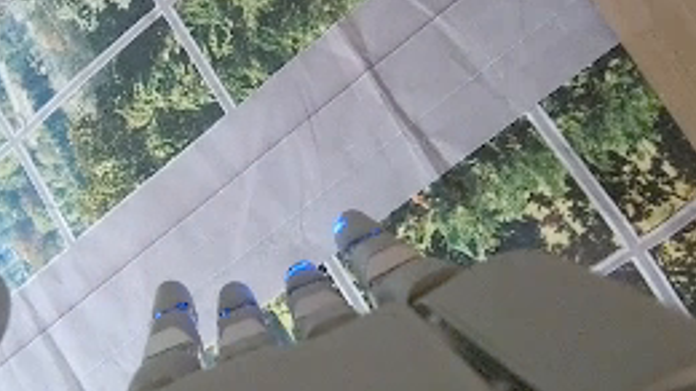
what depth is the spot at pixel 191,220 at
Answer: Around 53.0 cm
Are the camera and the spot at pixel 183,81 more than 91 cm apart? Answer yes or no.
Answer: No
Camera-to-spot at pixel 512,73 range?
Answer: Around 52.6 cm
Depth estimate for the spot at pixel 568,46, please.
Answer: Around 52.5 cm
Give me the range from the camera to the spot at pixel 252,22.
Answer: Around 53.3 cm
In this picture, how far from the camera is the spot at pixel 293,44?
Answer: Around 52.9 cm
